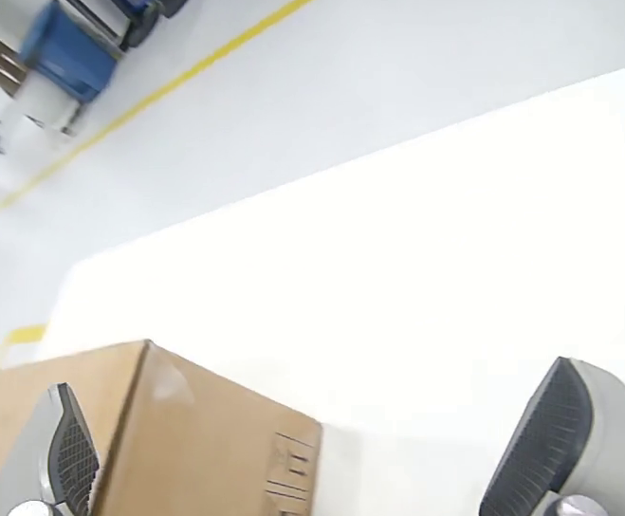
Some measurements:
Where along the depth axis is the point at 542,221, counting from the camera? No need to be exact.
around 0.3 metres
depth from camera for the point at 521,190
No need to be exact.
around 0.3 metres
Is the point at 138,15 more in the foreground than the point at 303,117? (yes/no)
no
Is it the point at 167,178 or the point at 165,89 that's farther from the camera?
the point at 165,89
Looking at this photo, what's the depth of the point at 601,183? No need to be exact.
around 0.3 metres
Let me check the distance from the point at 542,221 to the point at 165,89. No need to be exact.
around 2.8 metres
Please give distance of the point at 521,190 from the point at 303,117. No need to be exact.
around 1.5 metres
